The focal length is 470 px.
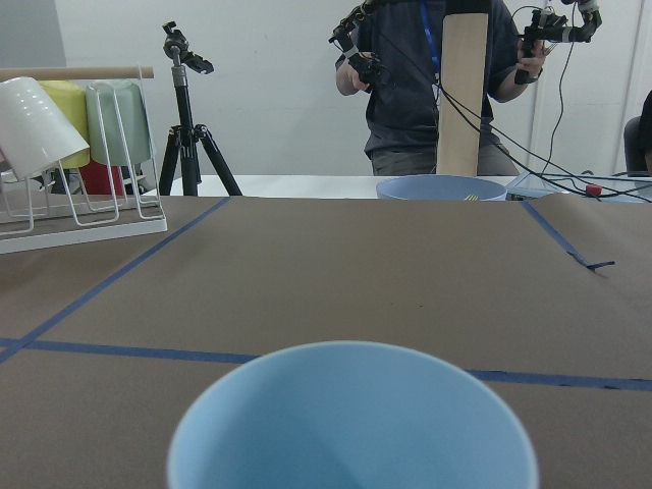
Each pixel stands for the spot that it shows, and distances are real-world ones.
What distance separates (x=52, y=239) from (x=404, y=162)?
1181 mm

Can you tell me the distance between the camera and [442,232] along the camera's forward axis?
0.51 meters

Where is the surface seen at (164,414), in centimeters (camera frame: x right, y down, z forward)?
(-8.3, 8.6, 24.2)

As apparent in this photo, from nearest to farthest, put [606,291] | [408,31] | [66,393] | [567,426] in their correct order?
1. [567,426]
2. [66,393]
3. [606,291]
4. [408,31]

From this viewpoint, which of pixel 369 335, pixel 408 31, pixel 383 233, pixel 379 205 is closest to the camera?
pixel 369 335

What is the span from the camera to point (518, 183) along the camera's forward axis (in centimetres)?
105.2

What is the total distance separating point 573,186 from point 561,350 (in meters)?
0.82

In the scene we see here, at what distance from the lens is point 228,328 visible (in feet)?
1.06

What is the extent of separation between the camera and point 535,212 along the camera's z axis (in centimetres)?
56.6

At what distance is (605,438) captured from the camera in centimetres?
21.8

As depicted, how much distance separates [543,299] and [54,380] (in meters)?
0.33

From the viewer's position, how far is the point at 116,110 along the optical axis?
0.51 meters

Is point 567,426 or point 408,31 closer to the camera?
point 567,426

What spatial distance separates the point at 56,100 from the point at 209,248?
22.8 cm

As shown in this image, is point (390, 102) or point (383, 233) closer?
point (383, 233)

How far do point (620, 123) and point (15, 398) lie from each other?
105.62 inches

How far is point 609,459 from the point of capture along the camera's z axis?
0.21m

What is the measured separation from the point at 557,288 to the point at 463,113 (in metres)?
0.86

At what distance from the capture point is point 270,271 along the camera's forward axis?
0.42 meters

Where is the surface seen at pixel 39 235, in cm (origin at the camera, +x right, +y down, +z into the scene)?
(-29.4, -1.2, 48.4)

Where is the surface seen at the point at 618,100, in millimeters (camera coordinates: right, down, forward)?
(1403, -705, 2264)

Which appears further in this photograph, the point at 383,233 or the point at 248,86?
the point at 248,86

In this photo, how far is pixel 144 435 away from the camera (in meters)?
0.23
